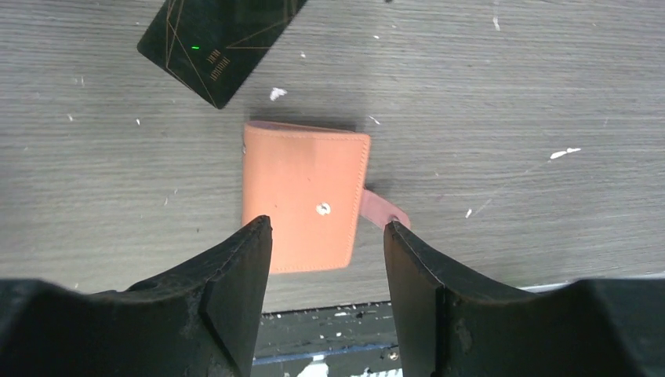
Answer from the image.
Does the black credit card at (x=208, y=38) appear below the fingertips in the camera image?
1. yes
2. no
2
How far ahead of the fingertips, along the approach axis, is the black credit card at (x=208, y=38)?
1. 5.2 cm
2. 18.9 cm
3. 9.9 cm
3
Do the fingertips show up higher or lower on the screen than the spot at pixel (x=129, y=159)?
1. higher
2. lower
2
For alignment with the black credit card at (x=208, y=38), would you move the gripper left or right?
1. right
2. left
2
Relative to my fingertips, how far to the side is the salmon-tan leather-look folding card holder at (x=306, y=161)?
left: 1.5 cm
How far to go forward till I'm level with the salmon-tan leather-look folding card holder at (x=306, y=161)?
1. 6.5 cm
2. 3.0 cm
1
